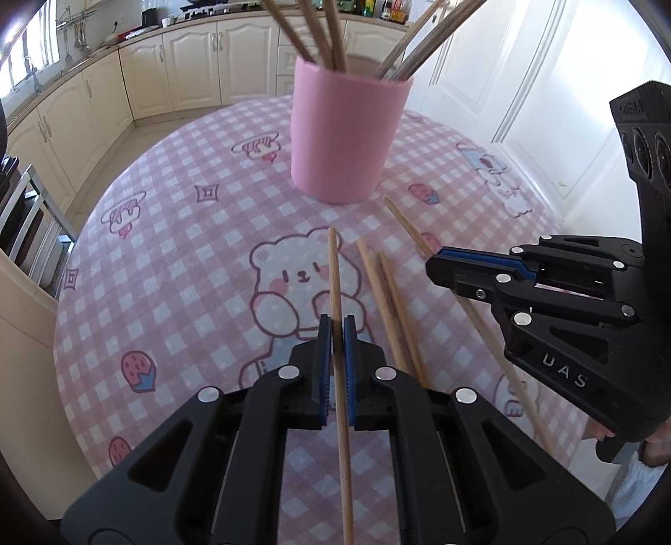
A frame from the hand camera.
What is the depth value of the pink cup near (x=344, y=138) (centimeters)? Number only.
15.8
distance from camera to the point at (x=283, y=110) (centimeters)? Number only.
29.0
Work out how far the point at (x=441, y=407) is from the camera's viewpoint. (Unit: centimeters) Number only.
6.6
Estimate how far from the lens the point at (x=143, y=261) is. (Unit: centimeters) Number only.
15.4
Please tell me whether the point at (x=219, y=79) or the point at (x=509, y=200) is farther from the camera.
point at (x=219, y=79)
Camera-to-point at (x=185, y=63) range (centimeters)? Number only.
112.7
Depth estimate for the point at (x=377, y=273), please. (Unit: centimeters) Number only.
17.8
